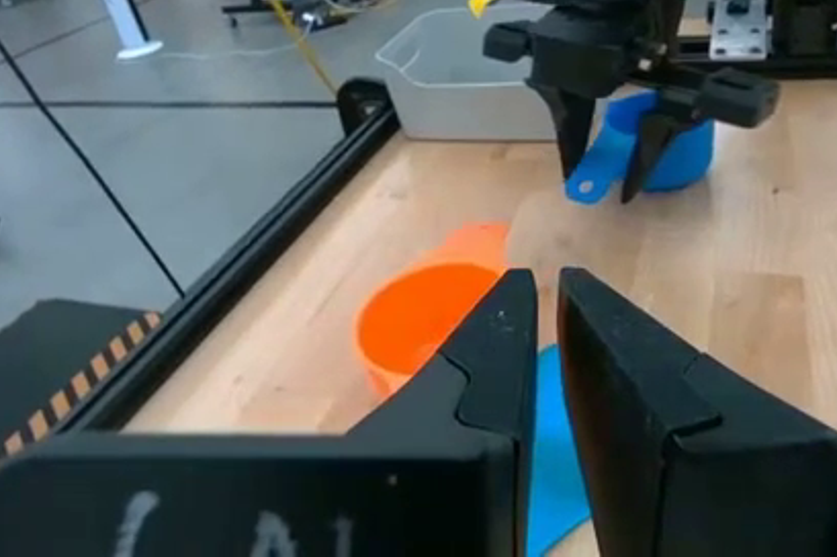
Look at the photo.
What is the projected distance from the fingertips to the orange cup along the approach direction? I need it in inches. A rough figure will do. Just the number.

8

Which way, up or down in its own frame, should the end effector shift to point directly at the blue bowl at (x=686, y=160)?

down

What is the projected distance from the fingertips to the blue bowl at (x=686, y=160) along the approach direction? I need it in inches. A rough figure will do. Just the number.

14

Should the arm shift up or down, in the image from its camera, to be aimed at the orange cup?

down

